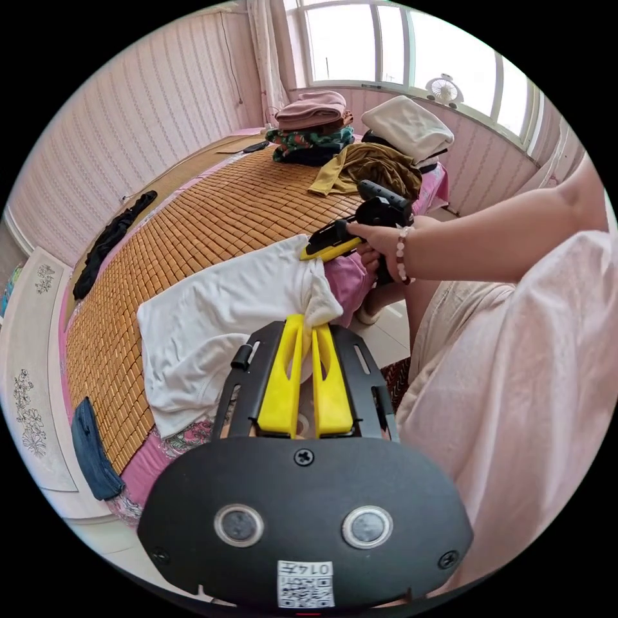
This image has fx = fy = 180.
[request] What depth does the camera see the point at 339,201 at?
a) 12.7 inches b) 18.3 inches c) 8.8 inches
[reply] b
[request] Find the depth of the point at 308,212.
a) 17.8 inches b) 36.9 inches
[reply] a
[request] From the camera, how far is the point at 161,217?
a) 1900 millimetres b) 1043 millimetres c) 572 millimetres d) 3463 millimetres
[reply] c
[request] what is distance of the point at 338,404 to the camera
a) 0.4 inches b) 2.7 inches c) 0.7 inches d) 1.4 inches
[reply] b
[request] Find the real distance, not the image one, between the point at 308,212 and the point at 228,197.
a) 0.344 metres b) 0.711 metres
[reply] a
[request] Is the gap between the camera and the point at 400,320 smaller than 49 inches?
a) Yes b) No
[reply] a
